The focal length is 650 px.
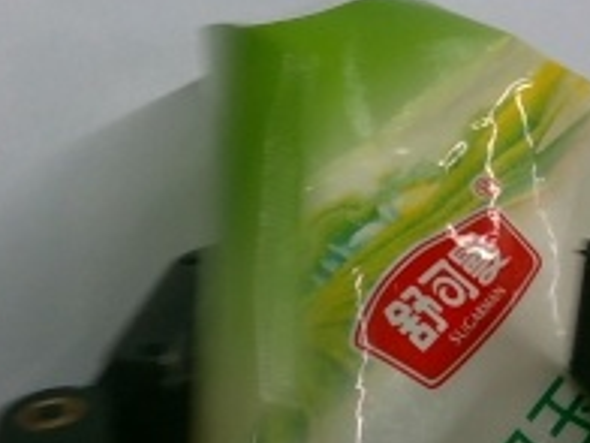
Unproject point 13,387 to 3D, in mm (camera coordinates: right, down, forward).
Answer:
(-43, 26, 103)

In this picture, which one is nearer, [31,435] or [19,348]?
[31,435]

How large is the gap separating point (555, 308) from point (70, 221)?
8.6cm

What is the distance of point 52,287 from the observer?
0.114 m

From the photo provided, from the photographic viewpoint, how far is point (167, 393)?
71 millimetres

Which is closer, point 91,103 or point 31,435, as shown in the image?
point 31,435

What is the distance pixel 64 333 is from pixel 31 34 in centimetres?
7.0

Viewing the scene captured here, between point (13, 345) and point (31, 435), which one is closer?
point (31, 435)

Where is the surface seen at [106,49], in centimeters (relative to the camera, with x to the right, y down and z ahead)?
(-4.0, -3.7, 14.7)

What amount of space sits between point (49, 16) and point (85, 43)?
11 millimetres

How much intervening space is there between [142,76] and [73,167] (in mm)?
28

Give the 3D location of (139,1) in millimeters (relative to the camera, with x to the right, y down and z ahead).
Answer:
(-36, -51, 158)

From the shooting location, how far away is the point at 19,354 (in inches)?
4.19

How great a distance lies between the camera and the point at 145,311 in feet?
0.262

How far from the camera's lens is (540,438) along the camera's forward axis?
0.289 ft

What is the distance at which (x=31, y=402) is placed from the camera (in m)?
0.066

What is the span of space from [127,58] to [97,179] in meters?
0.033

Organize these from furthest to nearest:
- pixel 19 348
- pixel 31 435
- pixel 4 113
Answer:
1. pixel 4 113
2. pixel 19 348
3. pixel 31 435

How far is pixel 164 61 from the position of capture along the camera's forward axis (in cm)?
14.8

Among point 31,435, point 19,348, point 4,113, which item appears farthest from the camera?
point 4,113

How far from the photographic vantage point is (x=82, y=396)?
6.6 cm

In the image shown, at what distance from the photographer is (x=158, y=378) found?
0.071 meters

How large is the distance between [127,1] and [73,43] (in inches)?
0.75
